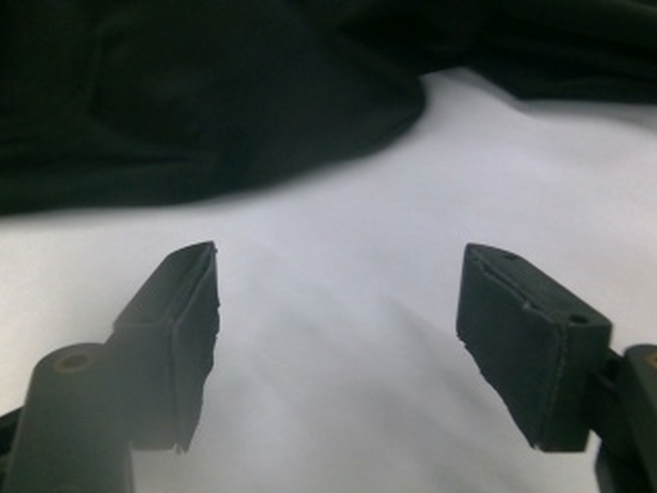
| distance camera to the spot at (561, 350) (metres) | 0.07 |
| closest between the spot at (81, 251) and the spot at (594, 89) | spot at (81, 251) |
| the spot at (403, 130) minus the spot at (372, 467) depth (metres) | 0.06 |
| point-to-point distance the spot at (81, 251)–the spot at (372, 467) (metres) | 0.11 |
| the spot at (345, 181) distance from viewpoint (metres) | 0.16 |
| sensor-to-spot at (304, 432) distance (metres) | 0.11 |
